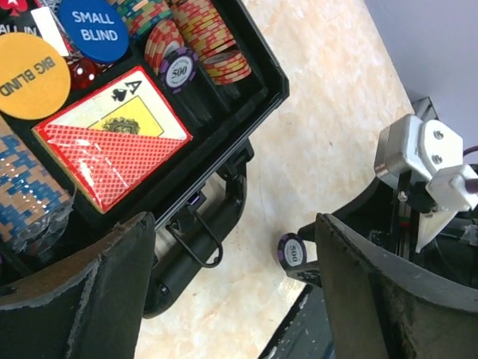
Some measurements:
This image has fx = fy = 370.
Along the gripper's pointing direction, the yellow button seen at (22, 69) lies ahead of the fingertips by 9.5 centimeters.
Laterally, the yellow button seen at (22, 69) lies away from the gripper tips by 11.8 centimeters to the left.
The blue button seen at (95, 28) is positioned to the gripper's left.
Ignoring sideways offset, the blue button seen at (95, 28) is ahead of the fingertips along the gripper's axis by 15.0 centimeters.
